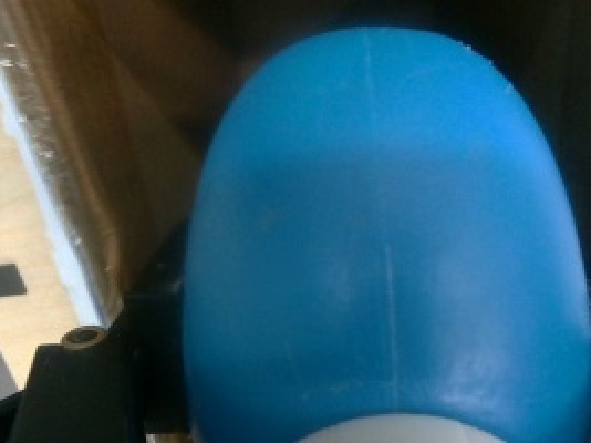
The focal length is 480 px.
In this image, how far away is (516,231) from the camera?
6.6cm

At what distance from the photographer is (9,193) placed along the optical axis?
28.0 centimetres

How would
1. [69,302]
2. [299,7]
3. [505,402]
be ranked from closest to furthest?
[505,402]
[299,7]
[69,302]

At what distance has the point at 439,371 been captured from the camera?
6.0 centimetres

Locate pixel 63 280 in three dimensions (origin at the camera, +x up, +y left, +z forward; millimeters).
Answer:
(-37, 145, 301)

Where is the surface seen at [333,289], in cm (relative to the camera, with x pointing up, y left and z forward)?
(-0.9, -0.5, 6.4)

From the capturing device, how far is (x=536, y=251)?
0.217ft

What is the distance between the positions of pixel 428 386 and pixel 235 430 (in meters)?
0.027

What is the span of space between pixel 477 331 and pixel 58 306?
30.7 centimetres

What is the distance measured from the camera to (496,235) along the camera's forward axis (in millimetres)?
65

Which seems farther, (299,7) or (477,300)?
(299,7)

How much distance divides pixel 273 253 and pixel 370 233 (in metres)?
0.014

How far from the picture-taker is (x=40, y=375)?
0.214ft

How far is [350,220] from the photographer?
0.066 m

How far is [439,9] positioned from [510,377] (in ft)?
0.634

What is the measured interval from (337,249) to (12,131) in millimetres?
261

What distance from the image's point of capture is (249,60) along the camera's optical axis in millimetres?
227

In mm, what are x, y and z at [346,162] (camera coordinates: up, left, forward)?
(8, -7, 68)

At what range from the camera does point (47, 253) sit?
29.4 centimetres

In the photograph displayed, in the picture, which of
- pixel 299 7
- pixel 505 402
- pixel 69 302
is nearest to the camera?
pixel 505 402

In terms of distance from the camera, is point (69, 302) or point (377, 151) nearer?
point (377, 151)

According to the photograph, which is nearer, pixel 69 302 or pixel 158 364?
pixel 158 364

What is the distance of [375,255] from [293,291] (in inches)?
0.47
